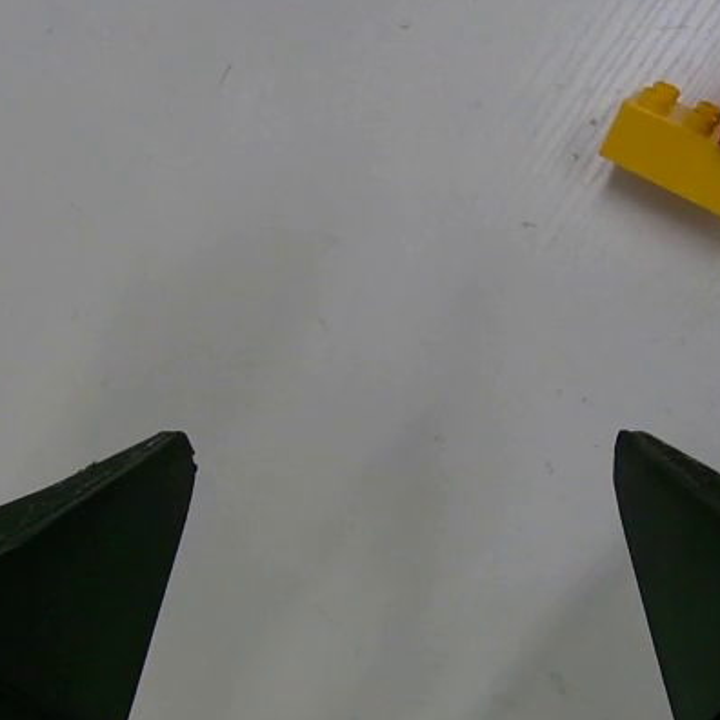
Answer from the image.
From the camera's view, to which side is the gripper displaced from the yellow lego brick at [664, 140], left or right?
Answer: Left.
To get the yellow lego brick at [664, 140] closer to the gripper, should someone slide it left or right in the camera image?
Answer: Left.
